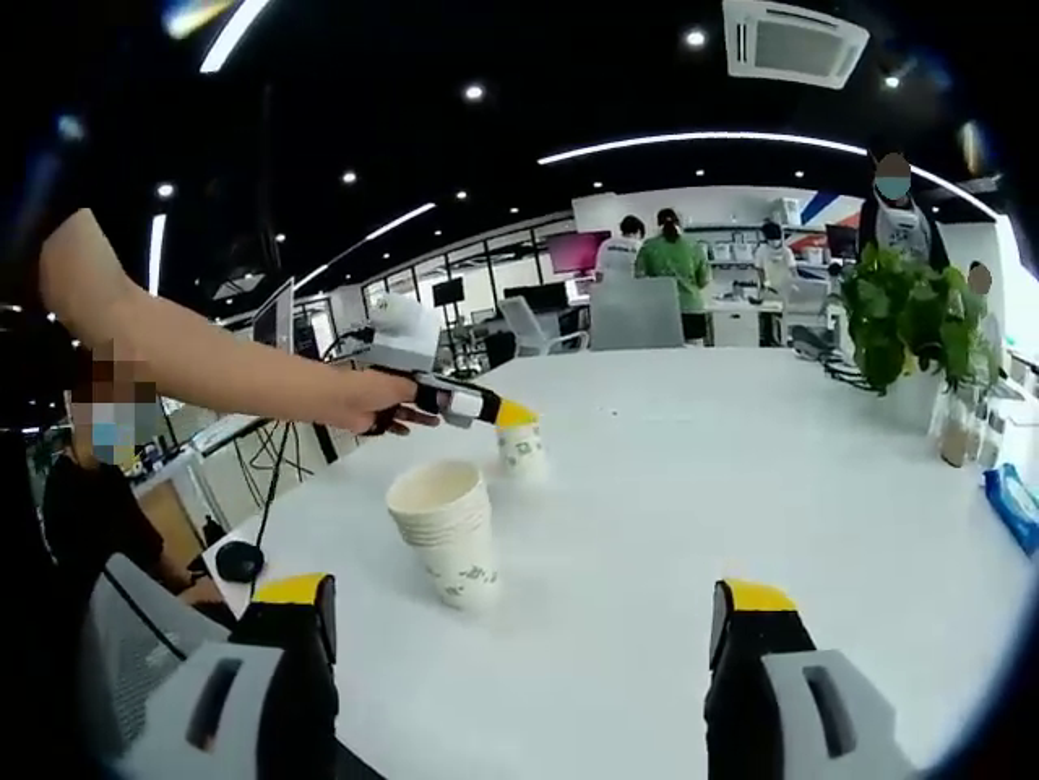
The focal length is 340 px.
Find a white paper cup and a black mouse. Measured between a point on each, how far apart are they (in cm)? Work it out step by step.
White paper cup: pixel (521, 447), depth ≈ 42.1 cm
Black mouse: pixel (244, 559), depth ≈ 30.6 cm
Offset across the image ≈ 38.7 cm
Depth offset = 42.1 - 30.6 = 11.5 cm
Distance = √(offset across the image² + depth offset²) = √(38.7² + 11.5²) = 40.4 cm
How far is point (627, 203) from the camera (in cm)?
416.5
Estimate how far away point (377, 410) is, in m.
0.32
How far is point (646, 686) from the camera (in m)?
0.16
